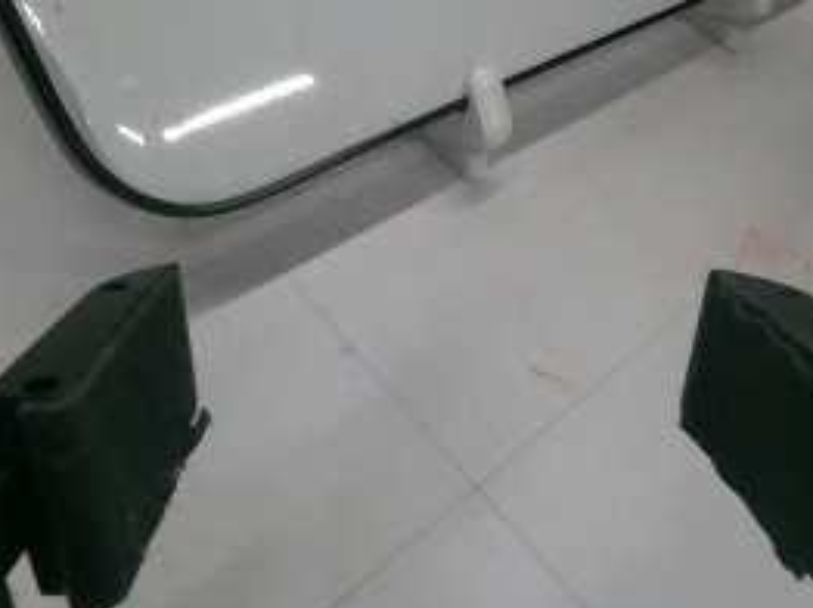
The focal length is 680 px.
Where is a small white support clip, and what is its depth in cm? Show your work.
Position in the image: (470, 131)
Endpoints: (447, 159), (505, 94)
Apparent span = √((505 − 447)² + (159 − 94)²) = 87 px
Physical span ≈ 2.8 cm
Distance from the camera = focal length × physical span ÷ apparent span = 680 × 2.8 ÷ 87 = 21.9 cm
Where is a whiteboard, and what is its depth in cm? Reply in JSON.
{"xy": [215, 97], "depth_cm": 15.5}
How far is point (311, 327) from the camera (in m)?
0.18
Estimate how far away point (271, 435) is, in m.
0.16
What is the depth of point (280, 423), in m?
0.17
